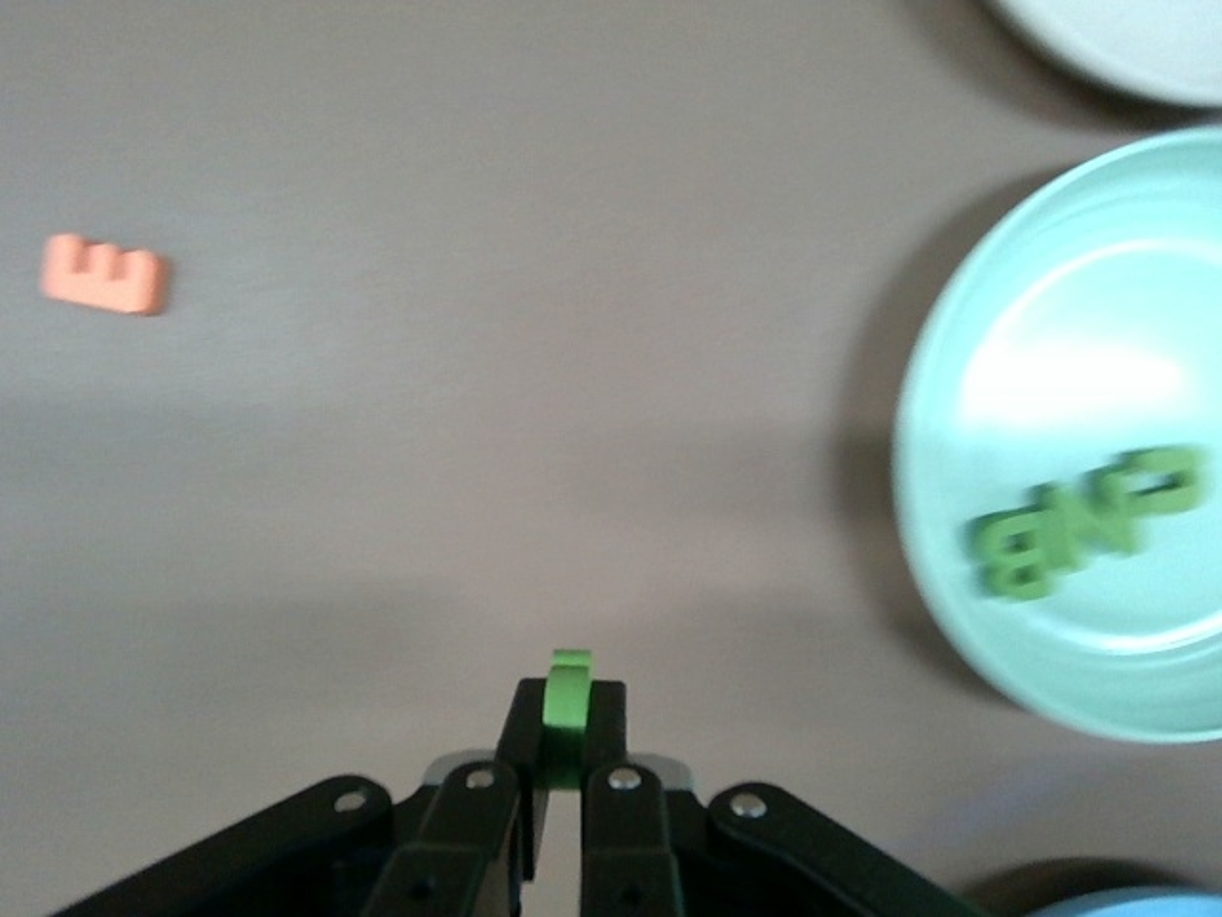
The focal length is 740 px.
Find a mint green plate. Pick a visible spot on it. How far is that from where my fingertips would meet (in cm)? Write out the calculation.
Where the fingertips would meet: pixel (570, 746), depth ≈ 16.4 cm
Mint green plate: pixel (1058, 428), depth ≈ 25.7 cm
Forward = object depth - fingertip depth = 25.7 - 16.4 = 9.3 cm
Right of the fingertips ≈ 16.5 cm
Down from the fingertips ≈ -7.6 cm
Distance = √(forward² + right² + down²) = √(9.3² + 16.5² + (-7.6)²) = 20.4 cm
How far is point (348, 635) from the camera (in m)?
0.26
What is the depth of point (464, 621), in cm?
25.9
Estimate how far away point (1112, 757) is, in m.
0.28
